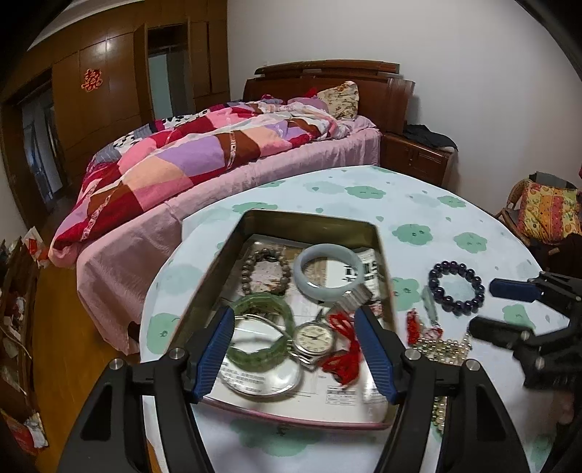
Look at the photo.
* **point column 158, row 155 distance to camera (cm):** 68.1
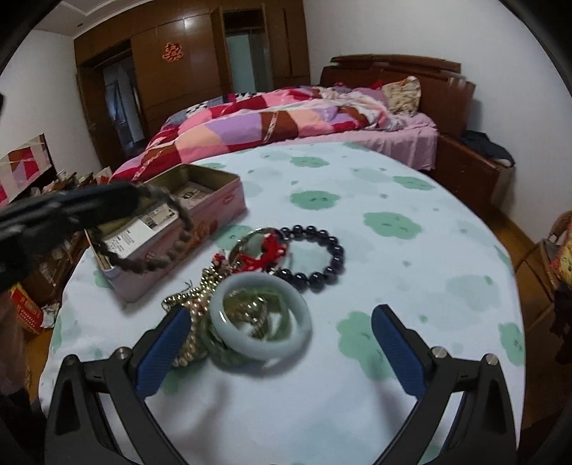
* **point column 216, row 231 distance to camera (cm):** 25.7
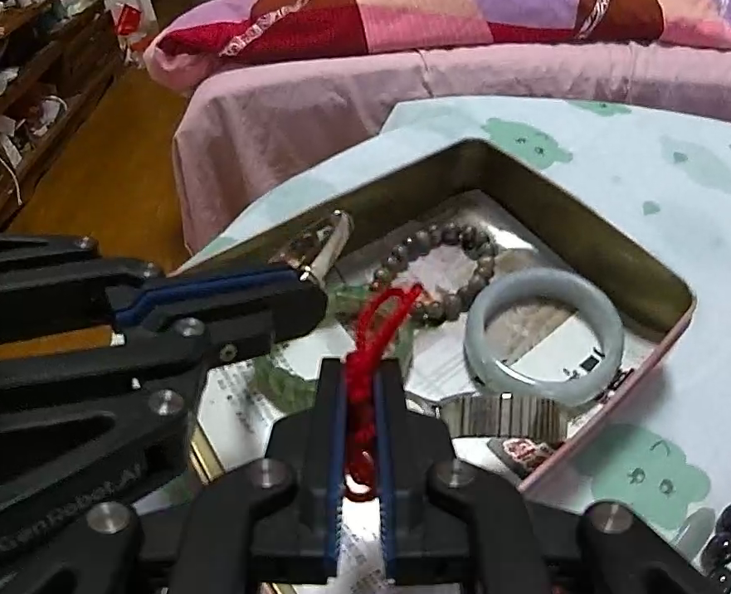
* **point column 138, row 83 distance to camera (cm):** 190.0
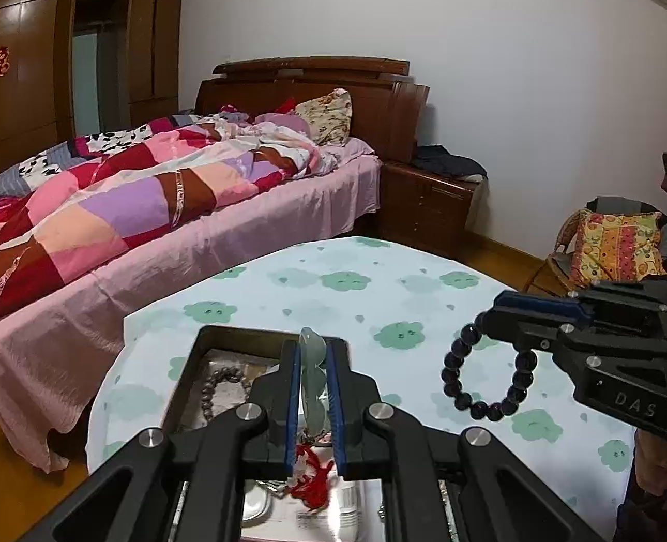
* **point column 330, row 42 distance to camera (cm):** 181.6
